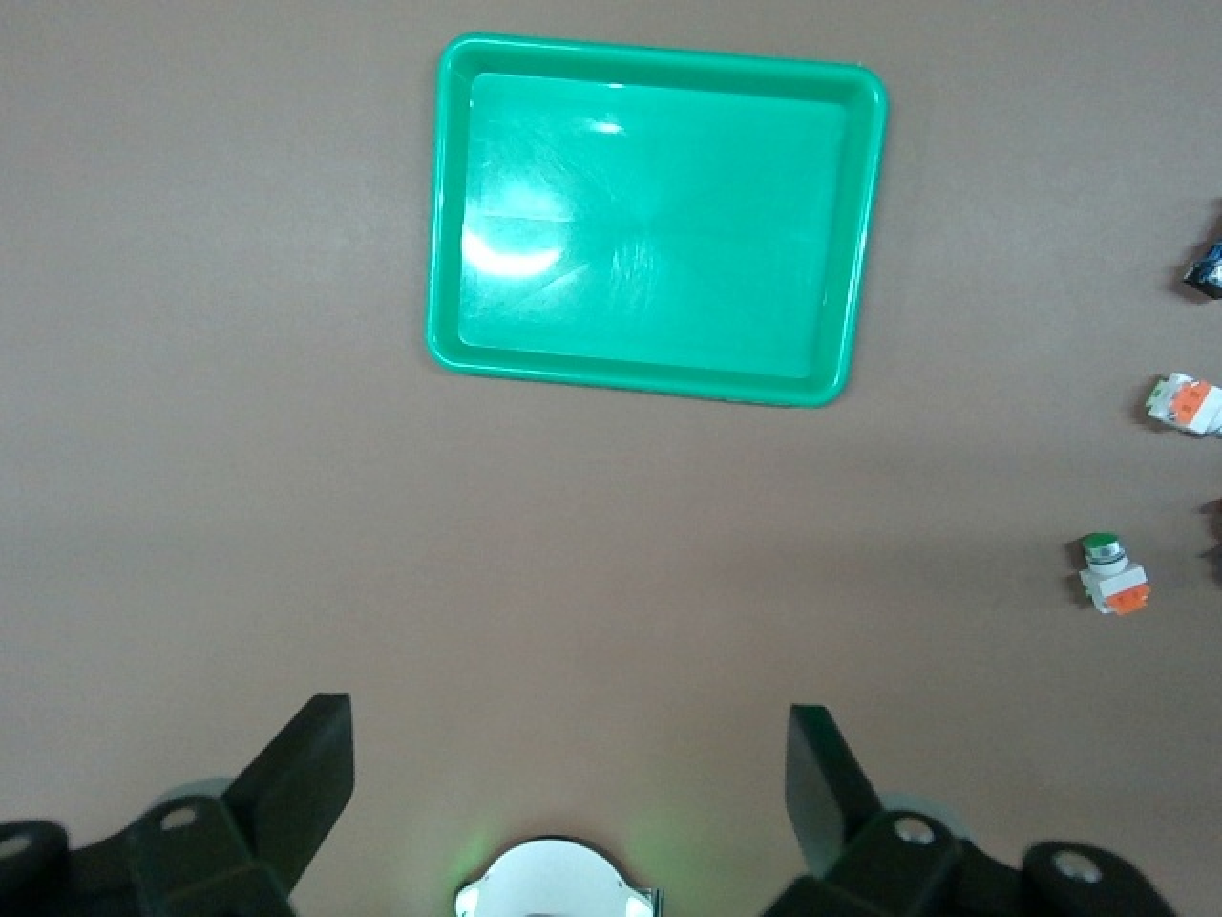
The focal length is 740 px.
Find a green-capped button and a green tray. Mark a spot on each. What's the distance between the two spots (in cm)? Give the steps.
Green-capped button: pixel (1112, 574), depth ≈ 60.1 cm
Green tray: pixel (650, 218), depth ≈ 58.9 cm
Difference in the image plane ≈ 47.5 cm
Depth difference = 60.1 − 58.9 = 1.2 cm
Straight-line distance = √(difference in the image plane² + depth difference²) = √(47.5² + 1.2²) = 47.5 cm
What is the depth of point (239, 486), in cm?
64.5
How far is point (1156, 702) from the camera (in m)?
0.650
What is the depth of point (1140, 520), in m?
0.620
